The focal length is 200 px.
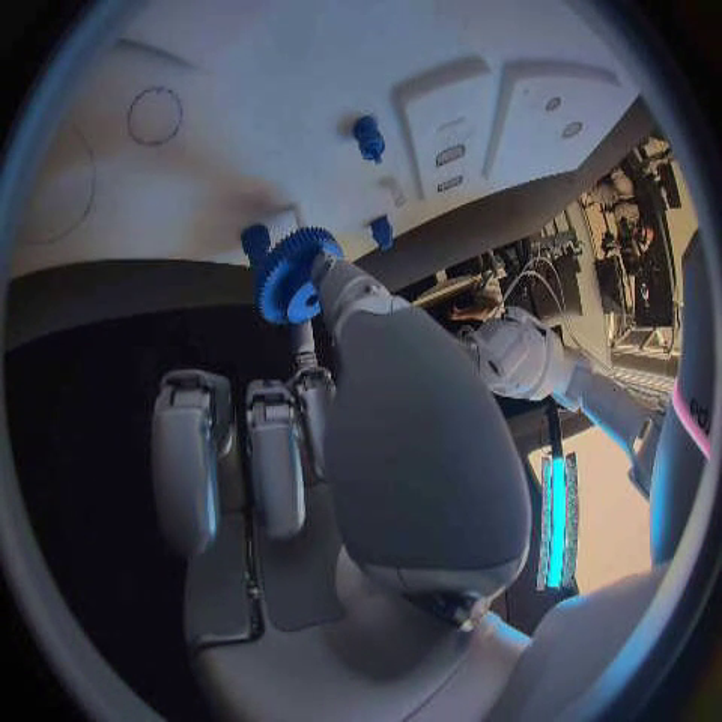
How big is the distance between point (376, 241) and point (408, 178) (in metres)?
0.066

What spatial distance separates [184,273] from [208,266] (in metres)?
0.024

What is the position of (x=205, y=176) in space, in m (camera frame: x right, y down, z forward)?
(-0.080, -0.079, 0.074)

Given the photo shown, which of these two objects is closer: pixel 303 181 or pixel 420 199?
pixel 303 181

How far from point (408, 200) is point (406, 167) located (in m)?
0.048

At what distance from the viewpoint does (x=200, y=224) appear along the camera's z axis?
10.2 cm

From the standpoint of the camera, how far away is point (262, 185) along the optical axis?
0.102 meters

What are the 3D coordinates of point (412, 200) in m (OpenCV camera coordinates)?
(0.058, -0.129, 0.176)

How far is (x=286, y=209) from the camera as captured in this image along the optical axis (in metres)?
0.133

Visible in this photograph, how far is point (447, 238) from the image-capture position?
0.306 metres

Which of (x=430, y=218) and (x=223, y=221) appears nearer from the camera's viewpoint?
(x=223, y=221)

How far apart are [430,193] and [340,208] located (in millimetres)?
86

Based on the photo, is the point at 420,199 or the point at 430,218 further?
the point at 430,218

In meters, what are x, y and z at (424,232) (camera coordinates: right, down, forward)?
(0.100, -0.147, 0.260)

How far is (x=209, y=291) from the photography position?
193 millimetres

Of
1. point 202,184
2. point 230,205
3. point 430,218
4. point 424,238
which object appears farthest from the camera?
point 424,238

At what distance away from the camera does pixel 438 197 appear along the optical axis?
0.171 m

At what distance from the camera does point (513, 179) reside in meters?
0.150

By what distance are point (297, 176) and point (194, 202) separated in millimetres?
65

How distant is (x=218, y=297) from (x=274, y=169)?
0.171m

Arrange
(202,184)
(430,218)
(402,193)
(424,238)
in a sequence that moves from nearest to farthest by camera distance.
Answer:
(202,184), (402,193), (430,218), (424,238)

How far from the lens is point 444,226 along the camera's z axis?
0.254 meters

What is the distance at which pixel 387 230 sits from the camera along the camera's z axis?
0.194 meters
